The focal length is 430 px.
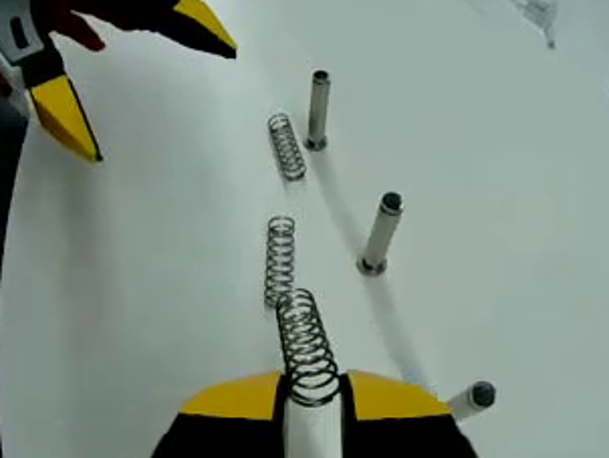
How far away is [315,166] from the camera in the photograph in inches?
11.24

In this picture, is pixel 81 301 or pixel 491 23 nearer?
pixel 81 301

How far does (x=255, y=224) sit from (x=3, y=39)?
0.18 metres

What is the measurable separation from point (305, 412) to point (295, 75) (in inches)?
10.47

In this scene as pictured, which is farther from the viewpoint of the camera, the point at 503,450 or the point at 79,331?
the point at 79,331

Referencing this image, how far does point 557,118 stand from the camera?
0.34 meters

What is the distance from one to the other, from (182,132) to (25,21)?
0.471ft

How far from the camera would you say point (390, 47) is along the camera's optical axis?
38.0 cm

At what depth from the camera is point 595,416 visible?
18.9 cm

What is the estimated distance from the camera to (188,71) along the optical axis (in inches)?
13.41

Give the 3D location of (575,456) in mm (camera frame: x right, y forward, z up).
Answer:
(147, 176, -133)

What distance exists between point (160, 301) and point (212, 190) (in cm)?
8.2

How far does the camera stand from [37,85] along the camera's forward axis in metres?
0.17

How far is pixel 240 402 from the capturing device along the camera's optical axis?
9.0cm

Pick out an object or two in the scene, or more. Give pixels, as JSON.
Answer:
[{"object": "held spring", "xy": [309, 348]}]

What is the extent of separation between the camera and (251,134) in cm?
29.9

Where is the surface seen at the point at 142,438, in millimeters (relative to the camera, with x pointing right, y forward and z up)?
(-79, 181, -105)

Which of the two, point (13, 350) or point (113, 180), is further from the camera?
point (113, 180)
